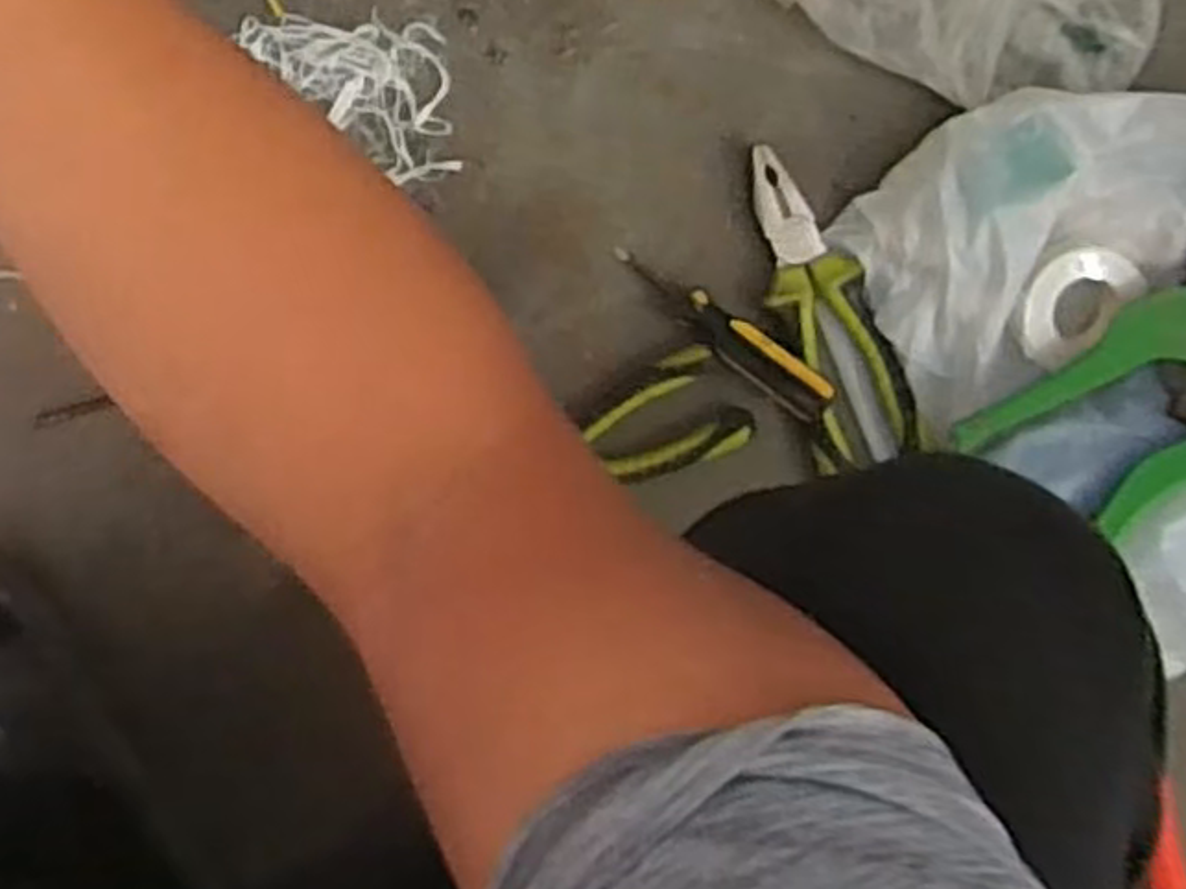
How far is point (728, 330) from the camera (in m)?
0.64
